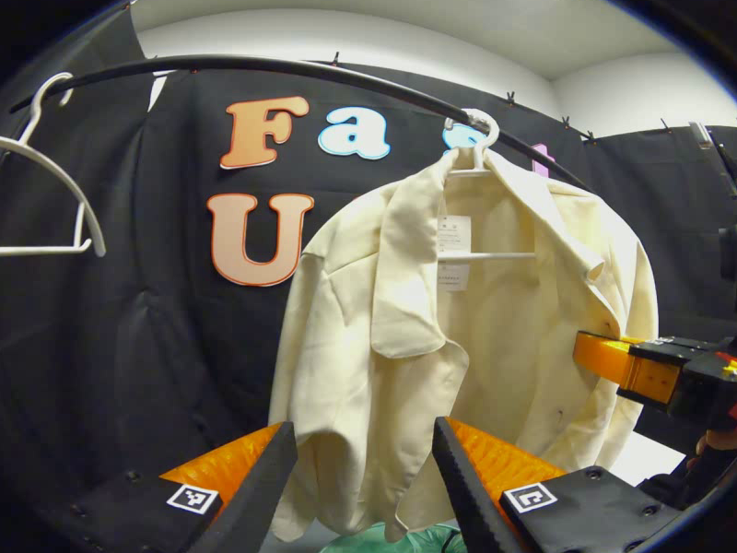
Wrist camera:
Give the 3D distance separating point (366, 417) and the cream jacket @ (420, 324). 11.9 cm.
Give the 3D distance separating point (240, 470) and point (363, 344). 18.3 cm.
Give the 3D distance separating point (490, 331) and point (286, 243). 66.9 cm.
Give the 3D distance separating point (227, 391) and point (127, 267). 58.1 cm.
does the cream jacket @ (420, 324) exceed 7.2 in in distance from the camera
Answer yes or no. Yes.
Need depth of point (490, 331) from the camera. 28.8 cm.
